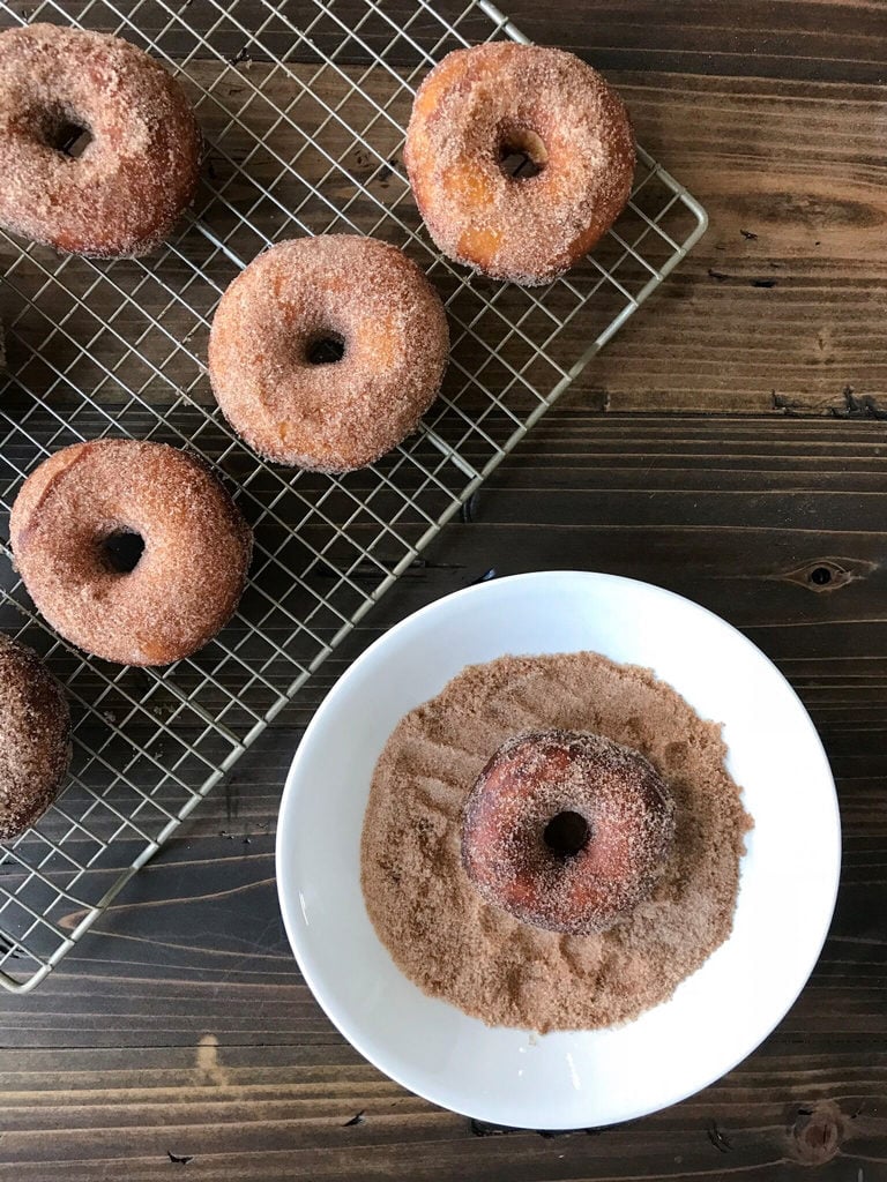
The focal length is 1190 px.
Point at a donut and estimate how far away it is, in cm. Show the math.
Pixel: (131, 548)
Endpoints: (27, 483), (232, 612)
Apparent span = √((232 − 27)² + (612 − 483)²) = 242 px
Physical span ≈ 8.6 cm
Distance from the camera = focal length × physical span ÷ apparent span = 1190 × 8.6 ÷ 242 = 42.3 cm
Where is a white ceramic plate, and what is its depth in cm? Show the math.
Pixel: (702, 996)
Endpoints: (310, 982), (811, 732)
Apparent span = √((811 − 310)² + (982 − 732)²) = 560 px
Physical span ≈ 20.1 cm
Distance from the camera = focal length × physical span ÷ apparent span = 1190 × 20.1 ÷ 560 = 42.7 cm
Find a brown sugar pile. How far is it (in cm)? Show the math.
Pixel: (513, 947)
Endpoints: (372, 915), (730, 780)
Apparent span = √((730 − 372)² + (915 − 780)²) = 383 px
Physical span ≈ 14.1 cm
Distance from the camera = focal length × physical span ÷ apparent span = 1190 × 14.1 ÷ 383 = 43.8 cm
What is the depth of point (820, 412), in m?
0.47
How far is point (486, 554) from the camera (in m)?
0.47
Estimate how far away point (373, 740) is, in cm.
43.5
